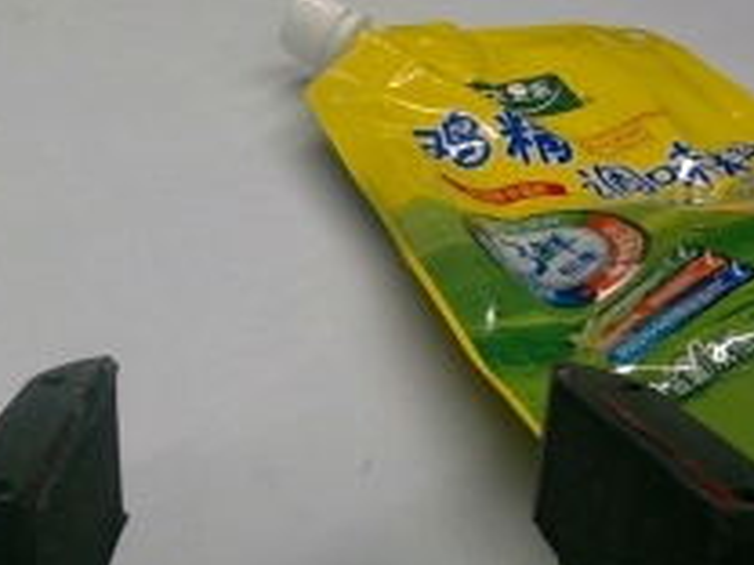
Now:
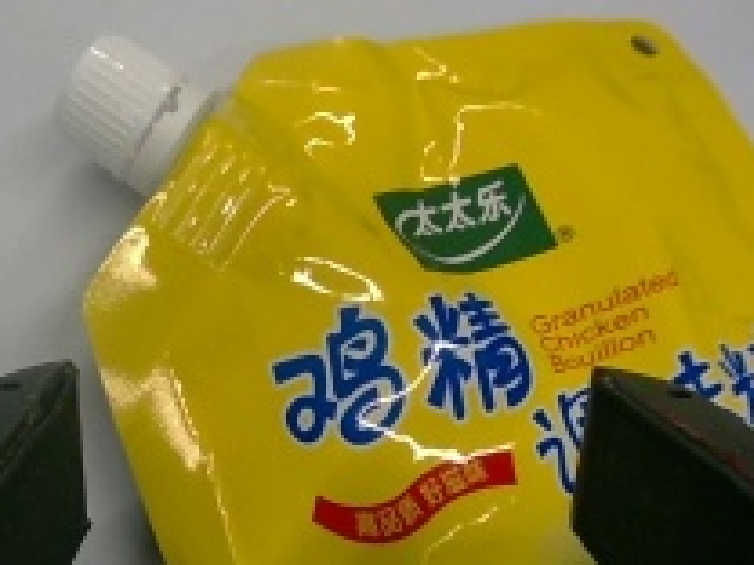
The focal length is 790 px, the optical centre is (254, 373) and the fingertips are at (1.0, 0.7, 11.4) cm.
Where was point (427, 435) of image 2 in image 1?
[508, 169]
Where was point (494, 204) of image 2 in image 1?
[541, 90]
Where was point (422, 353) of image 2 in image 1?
[500, 133]
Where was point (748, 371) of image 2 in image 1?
[724, 158]
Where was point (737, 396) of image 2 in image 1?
[718, 167]
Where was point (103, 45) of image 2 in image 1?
out of view
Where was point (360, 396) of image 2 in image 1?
[463, 148]
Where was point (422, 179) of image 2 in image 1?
[493, 79]
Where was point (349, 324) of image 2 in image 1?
[454, 120]
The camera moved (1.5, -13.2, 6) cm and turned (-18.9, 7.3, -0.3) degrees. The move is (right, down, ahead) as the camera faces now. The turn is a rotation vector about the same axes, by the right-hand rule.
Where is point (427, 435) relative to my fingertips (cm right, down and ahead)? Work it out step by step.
In image 1: (508, 169)
Lens distortion: small
Without the rotation = (508, 169) rotated by (18.9, -7.3, 0.3) degrees = (432, -132)
Shift in y = -132 − 435 = -567 px
Pixels from centre = -132 − 373 = -505 px
Depth = (focal length × move down − pixels from centre × move ahead) ÷ shift = (790 × (-13.2) − (-505) × 6) ÷ (-567) = (-10428 − (-3030)) ÷ (-567) = -7398 ÷ (-567) = 13.0 cm
Right of the camera = (x − centre x) × depth ÷ focal length = (427 − 254) × 13.0 ÷ 790 = 2.8 cm
Down from the camera = (y − centre y) × depth ÷ focal length = (435 − 373) × 13.0 ÷ 790 = 1.0 cm
From the fingertips = (right, down, depth) − fingertips = (2.8, 1.0, 13.0) − (1.0, 0.7, 11.4) = (1.8, 0.3, 1.6) cm
Between the fingers? maybe
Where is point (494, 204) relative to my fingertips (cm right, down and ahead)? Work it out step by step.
In image 1: (541, 90)
Lens distortion: small
Without the rotation = (541, 90) rotated by (18.9, -7.3, 0.3) degrees = (478, -235)
Shift in y = -235 − 204 = -439 px
Pixels from centre = -235 − 373 = -608 px
Depth = (focal length × move down − pixels from centre × move ahead) ÷ shift = (790 × (-13.2) − (-608) × 6) ÷ (-439) = (-10428 − (-3648)) ÷ (-439) = -6780 ÷ (-439) = 15.4 cm
Right of the camera = (x − centre x) × depth ÷ focal length = (494 − 254) × 15.4 ÷ 790 = 4.7 cm
Down from the camera = (y − centre y) × depth ÷ focal length = (204 − 373) × 15.4 ÷ 790 = -3.3 cm
From the fingertips = (right, down, depth) − fingertips = (4.7, -3.3, 15.4) − (1.0, 0.7, 11.4) = (3.7, -4.0, 4.0) cm
Between the fingers? no
